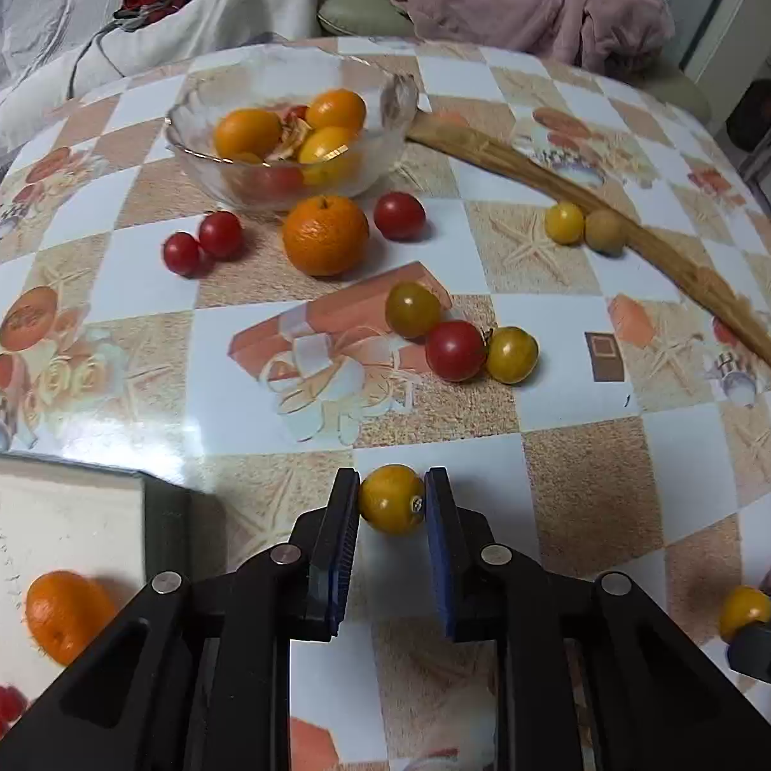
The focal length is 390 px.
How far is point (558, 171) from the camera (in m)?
0.218
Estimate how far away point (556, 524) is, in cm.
13.7
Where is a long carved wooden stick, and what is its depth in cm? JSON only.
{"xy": [471, 146], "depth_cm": 20.4}
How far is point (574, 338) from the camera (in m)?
0.169
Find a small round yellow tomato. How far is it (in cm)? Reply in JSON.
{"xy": [394, 490], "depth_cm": 11.4}
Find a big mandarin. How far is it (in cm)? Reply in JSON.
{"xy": [326, 232], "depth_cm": 14.5}
